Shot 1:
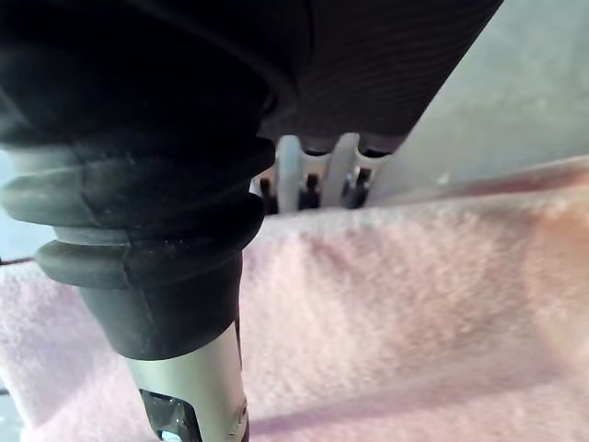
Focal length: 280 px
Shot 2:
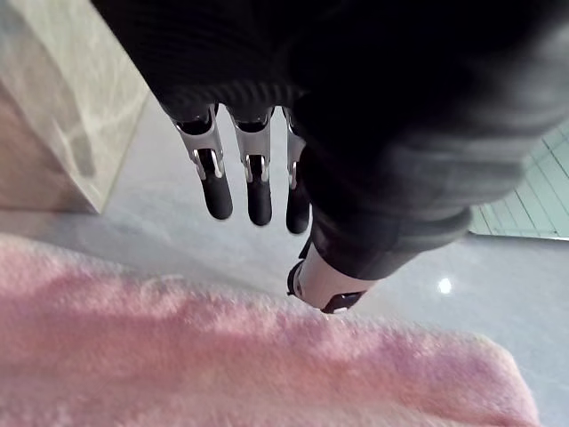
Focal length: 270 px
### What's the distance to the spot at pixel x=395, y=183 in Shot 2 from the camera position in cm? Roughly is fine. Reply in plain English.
It's roughly 7 centimetres from the lens.

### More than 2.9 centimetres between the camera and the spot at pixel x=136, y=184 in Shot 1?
yes

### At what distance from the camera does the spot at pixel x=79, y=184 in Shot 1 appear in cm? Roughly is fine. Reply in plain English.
5 centimetres, roughly.

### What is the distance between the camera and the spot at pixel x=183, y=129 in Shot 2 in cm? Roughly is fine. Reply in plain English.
10 centimetres from the camera.

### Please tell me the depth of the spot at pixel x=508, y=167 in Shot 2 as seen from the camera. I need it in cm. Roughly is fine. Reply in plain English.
It's roughly 6 centimetres from the lens.

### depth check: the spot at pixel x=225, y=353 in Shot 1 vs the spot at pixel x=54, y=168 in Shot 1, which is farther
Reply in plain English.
Probably the spot at pixel x=225, y=353 in Shot 1.

